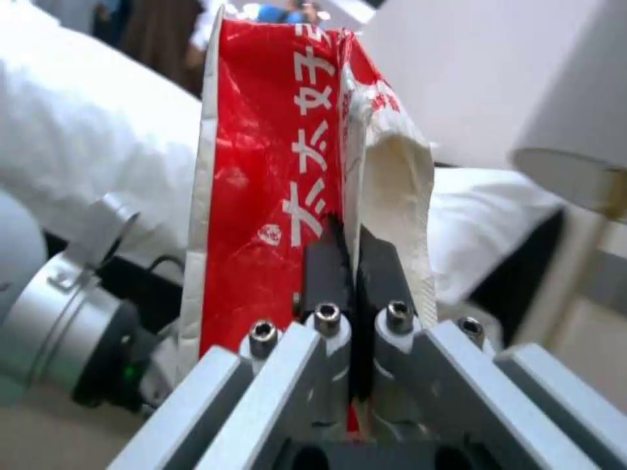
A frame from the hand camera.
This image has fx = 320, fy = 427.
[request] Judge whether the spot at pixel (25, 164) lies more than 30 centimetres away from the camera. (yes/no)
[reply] Yes.
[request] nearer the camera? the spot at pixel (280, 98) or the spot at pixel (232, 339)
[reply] spot at pixel (232, 339)
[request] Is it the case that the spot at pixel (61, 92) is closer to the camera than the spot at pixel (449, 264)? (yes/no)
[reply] Yes.
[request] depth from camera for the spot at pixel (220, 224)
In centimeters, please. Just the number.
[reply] 15
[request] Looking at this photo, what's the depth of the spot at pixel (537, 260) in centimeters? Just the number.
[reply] 85
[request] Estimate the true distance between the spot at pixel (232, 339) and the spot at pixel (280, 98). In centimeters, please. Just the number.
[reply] 9
